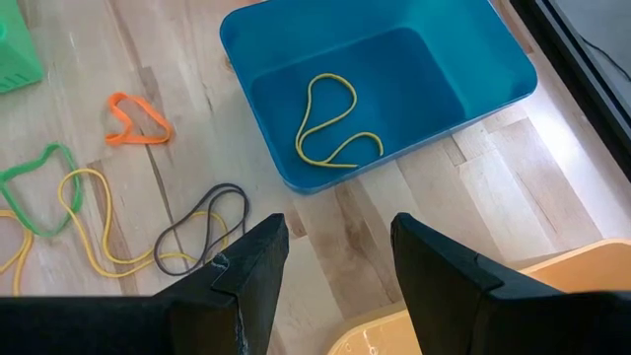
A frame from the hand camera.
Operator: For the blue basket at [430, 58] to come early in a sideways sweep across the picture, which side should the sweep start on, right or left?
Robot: right
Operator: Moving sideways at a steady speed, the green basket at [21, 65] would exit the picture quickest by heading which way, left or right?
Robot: left
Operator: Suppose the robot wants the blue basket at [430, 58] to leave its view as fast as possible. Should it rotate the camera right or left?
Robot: left
